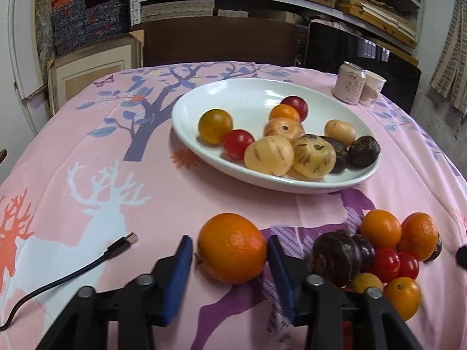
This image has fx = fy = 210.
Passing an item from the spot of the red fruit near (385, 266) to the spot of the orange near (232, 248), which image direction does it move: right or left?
left
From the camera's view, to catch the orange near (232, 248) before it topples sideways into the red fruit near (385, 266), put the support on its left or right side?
right
